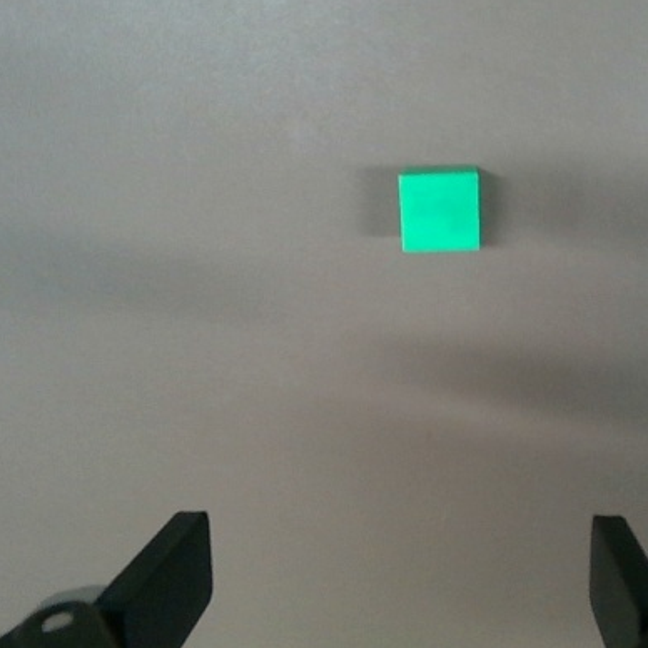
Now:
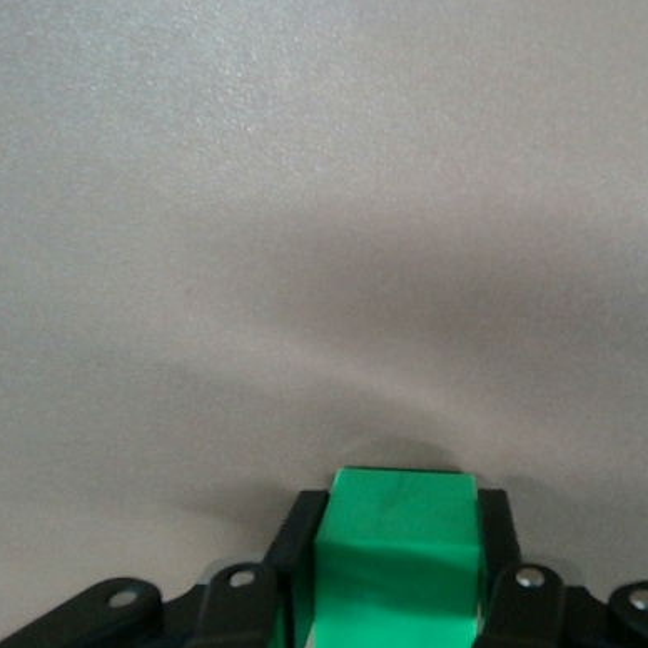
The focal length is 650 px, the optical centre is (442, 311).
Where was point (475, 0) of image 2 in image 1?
out of view
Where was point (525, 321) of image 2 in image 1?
[497, 59]
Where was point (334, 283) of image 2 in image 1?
[399, 57]
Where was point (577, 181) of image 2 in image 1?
out of view
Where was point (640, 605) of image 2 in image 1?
on the gripper
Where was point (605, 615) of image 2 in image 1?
on the gripper
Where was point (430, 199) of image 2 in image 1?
[439, 3]
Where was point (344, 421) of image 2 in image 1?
[417, 130]
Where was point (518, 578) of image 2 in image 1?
on the gripper
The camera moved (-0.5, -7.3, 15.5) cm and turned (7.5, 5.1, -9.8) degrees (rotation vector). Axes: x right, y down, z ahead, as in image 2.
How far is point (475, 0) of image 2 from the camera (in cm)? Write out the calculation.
Same point in image 1: out of view, so can't triangulate
Estimated depth ≈ 13.6 cm
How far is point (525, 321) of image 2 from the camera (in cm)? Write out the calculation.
Same point in image 1: (497, 59)
Lens distortion: small
Corrected for the turn = (497, 59) rotated by (-7.5, -5.1, 9.8) degrees = (471, 161)
Parallax in y = 161 − 321 = -160 px
Pixels from centre = 161 − 311 = -150 px
Depth = (focal length × move down − pixels from centre × move ahead) / parallax = (650 × (-7.3) − (-150) × 15.5) / (-160) = (-4745 − (-2325)) / (-160) = -2420 / (-160) = 15.1 cm
